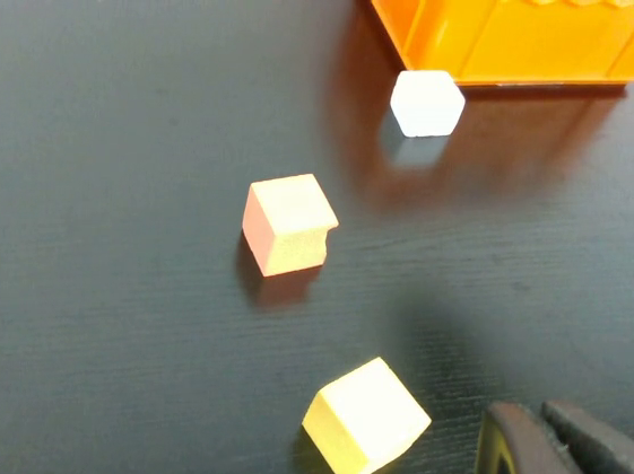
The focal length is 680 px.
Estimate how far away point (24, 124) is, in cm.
41.9
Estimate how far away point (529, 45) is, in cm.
49.5
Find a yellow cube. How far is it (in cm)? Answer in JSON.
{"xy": [365, 421], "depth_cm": 29.2}
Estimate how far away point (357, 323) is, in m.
0.37
